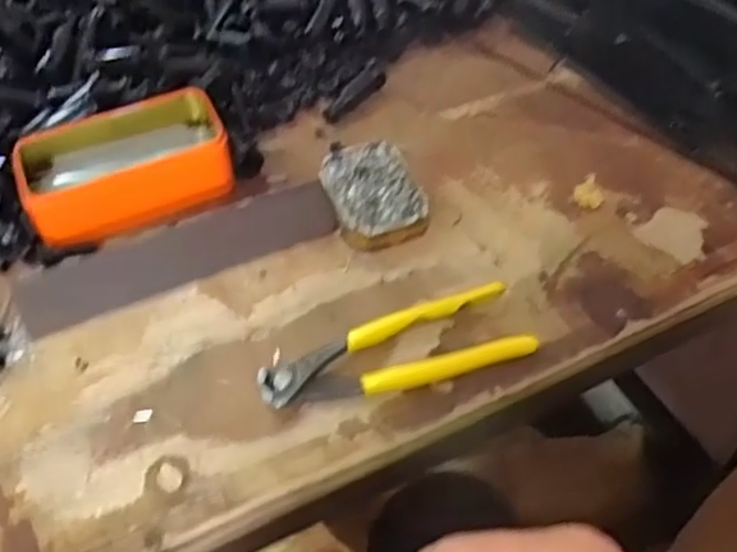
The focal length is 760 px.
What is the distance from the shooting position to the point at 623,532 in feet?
3.472

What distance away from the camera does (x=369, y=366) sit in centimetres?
46.2

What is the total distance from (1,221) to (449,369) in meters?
0.334

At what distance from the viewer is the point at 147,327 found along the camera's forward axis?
0.484 metres

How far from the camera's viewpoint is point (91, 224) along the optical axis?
52.7 centimetres

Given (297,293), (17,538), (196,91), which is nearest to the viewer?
(17,538)

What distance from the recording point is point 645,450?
1050 millimetres

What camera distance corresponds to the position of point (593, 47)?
0.631 metres

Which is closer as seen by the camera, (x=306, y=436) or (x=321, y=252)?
(x=306, y=436)

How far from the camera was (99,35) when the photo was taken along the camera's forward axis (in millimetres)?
619

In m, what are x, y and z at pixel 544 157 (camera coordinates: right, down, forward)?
(0.131, -0.088, 0.567)

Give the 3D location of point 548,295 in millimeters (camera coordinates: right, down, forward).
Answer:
(116, 13, 491)

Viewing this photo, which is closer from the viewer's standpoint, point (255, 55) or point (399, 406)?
point (399, 406)

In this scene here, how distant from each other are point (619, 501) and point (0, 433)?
0.879 metres

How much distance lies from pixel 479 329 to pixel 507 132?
18.6 cm

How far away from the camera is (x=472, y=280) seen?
1.660ft

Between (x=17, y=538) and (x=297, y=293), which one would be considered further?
(x=297, y=293)

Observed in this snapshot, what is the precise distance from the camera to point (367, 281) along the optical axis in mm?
506

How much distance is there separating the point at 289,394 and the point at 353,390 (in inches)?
1.53

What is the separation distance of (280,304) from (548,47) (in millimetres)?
337

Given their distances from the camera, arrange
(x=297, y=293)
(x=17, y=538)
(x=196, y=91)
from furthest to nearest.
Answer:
(x=196, y=91), (x=297, y=293), (x=17, y=538)

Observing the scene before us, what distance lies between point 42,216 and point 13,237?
0.034m

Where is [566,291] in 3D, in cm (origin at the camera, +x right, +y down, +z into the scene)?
(12.8, 1.0, 49.1)
